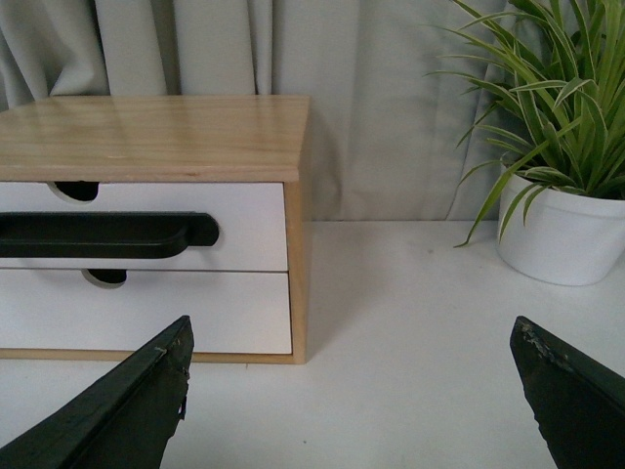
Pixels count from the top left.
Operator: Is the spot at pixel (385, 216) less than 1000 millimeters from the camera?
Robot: Yes.
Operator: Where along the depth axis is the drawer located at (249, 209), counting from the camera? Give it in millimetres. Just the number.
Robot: 295
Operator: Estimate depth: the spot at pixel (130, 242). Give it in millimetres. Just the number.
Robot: 278
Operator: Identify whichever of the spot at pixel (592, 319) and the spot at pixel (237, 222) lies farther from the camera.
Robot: spot at pixel (592, 319)
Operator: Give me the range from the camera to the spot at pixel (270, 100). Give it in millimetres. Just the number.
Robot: 483
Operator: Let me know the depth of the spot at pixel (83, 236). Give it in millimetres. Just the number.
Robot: 289
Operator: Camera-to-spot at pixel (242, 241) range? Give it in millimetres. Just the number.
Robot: 309
